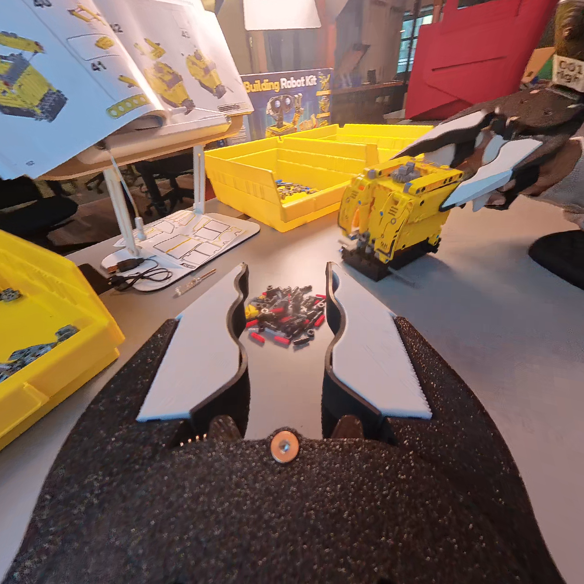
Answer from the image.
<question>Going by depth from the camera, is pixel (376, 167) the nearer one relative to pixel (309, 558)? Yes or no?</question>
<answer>No.</answer>
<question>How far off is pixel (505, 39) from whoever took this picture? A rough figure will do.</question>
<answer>In this image, the depth of pixel (505, 39) is roughly 68 cm.</answer>
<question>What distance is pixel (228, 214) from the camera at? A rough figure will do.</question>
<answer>Looking through the camera, pixel (228, 214) is about 52 cm away.</answer>
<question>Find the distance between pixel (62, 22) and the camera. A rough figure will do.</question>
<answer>Pixel (62, 22) sits 21 cm from the camera.</answer>
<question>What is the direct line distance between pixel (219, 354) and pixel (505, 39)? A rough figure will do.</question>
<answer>distance from pixel (219, 354) to pixel (505, 39) is roughly 113 cm</answer>
